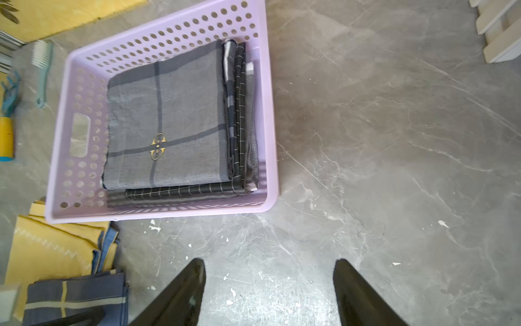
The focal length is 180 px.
Operator: My fingers vs the basket at (212, 21): how far apart, left to right?
Robot: left by 8 cm
Operator: End effector frame, image vertical: up or down toward the basket at (212, 21)?
Robot: up
Operator: In the image from the wrist camera, what shift lines the gripper up on the cloth at (167, 110)?
Robot: left by 15 cm, up by 3 cm
Operator: Going 20 cm along the direction the fingers point: short of the basket at (212, 21) still?
Robot: yes
